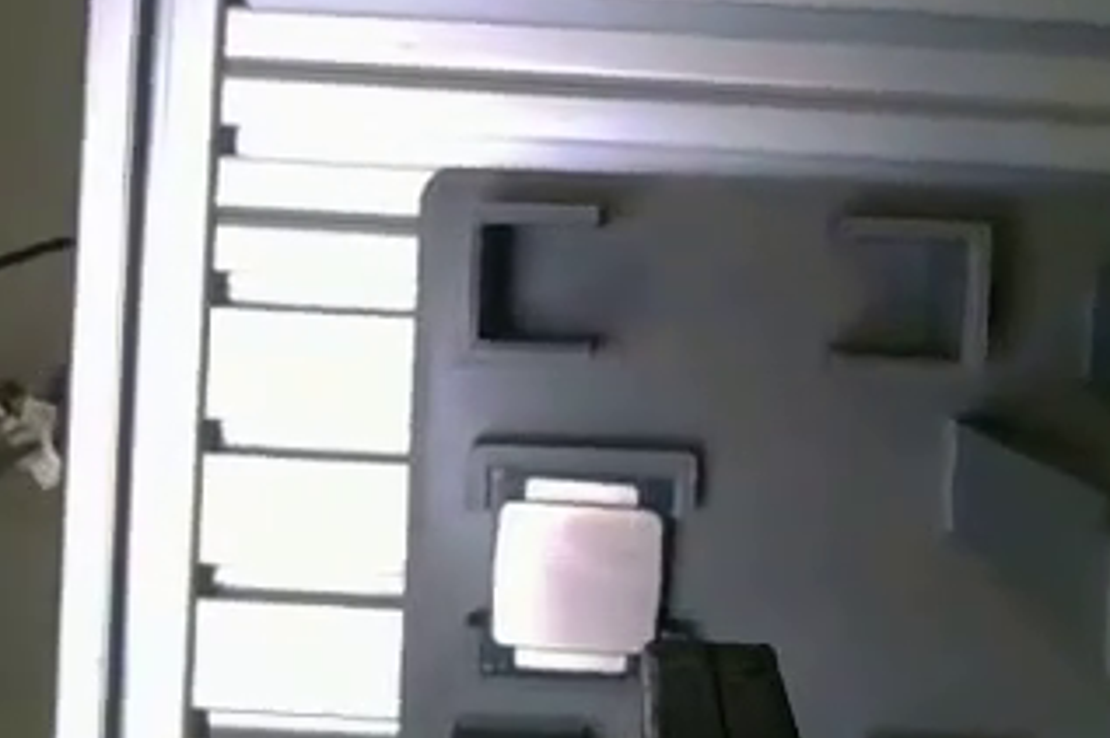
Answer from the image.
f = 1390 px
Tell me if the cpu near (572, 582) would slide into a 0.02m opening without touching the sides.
No.
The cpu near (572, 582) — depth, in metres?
0.352
